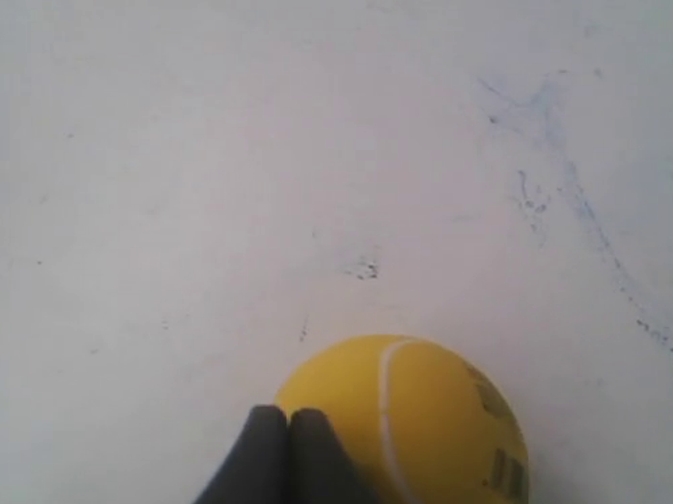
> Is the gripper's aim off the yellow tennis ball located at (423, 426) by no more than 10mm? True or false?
false
